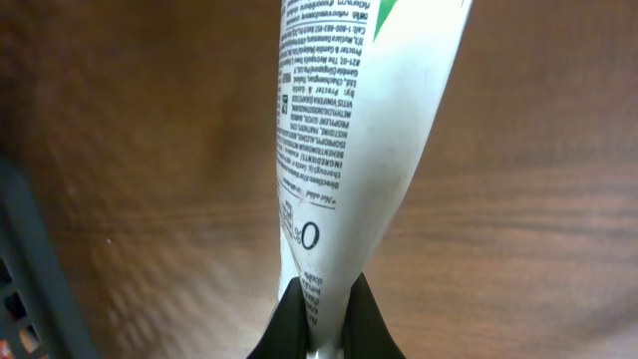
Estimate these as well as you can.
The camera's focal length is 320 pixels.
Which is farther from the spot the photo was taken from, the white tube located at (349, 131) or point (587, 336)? point (587, 336)
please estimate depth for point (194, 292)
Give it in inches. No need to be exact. 11 inches
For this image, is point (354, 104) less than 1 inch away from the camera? no
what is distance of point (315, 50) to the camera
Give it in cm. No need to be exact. 6 centimeters
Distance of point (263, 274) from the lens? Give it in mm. 254 millimeters
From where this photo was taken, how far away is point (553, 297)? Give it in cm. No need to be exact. 18 centimeters
